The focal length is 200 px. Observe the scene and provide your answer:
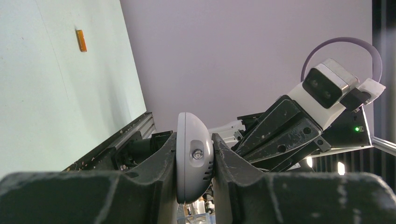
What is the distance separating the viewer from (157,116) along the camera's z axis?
2.705 ft

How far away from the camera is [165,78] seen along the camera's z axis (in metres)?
0.80

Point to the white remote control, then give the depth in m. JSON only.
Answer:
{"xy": [192, 159], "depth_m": 0.101}

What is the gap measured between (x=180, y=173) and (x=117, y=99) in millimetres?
487

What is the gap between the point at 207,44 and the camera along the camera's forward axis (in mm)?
774

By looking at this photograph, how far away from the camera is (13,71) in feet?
0.81

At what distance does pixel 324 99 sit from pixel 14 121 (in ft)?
1.17

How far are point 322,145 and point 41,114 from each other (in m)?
0.36

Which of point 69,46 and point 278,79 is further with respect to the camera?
point 278,79

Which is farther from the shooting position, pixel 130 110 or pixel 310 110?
pixel 130 110

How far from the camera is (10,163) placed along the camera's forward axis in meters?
0.22

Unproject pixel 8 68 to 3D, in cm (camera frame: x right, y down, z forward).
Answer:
(-23.2, -5.3, 24.1)

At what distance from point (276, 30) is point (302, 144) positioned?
673 mm

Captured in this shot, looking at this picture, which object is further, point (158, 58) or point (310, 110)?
point (158, 58)

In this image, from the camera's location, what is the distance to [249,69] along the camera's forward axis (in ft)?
2.60

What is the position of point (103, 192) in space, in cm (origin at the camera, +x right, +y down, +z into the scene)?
(-1.7, 1.4, 3.5)

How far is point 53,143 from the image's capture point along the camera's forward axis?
28.9cm

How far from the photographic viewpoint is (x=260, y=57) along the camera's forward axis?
2.571 feet
